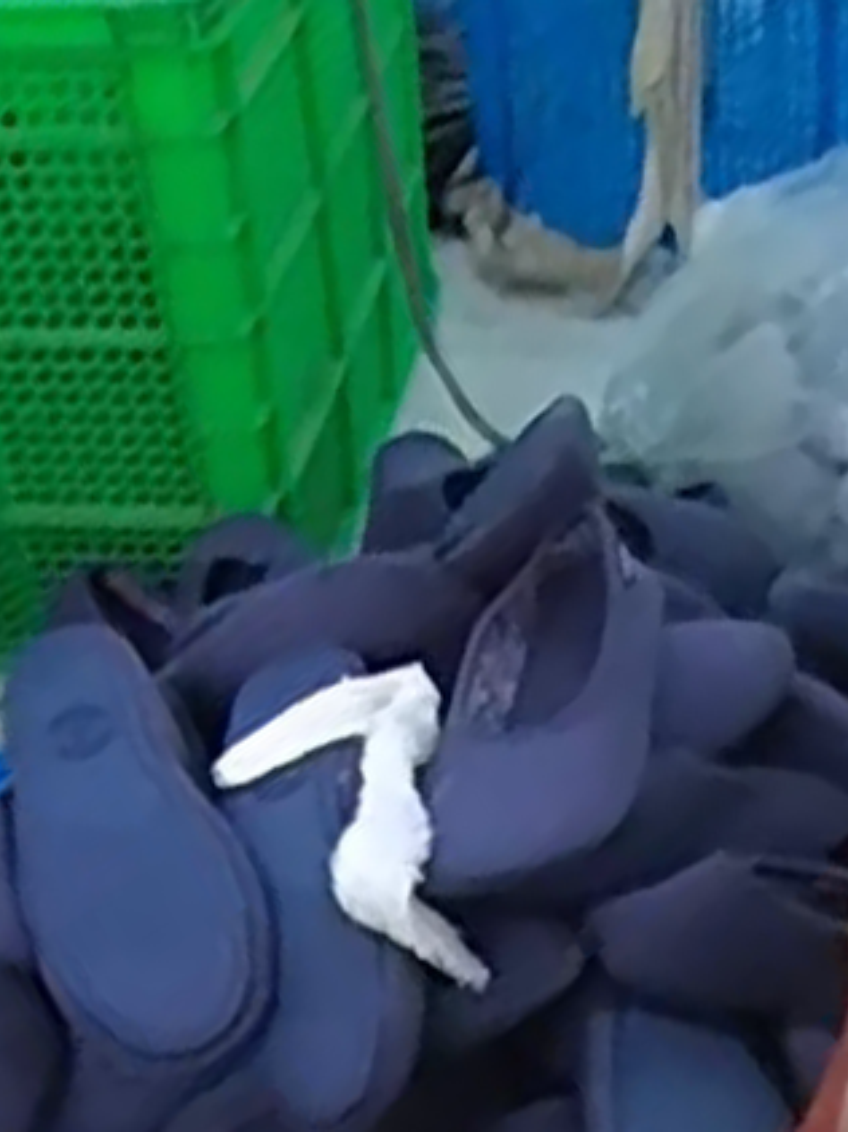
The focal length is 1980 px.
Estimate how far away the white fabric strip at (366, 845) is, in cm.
91.1
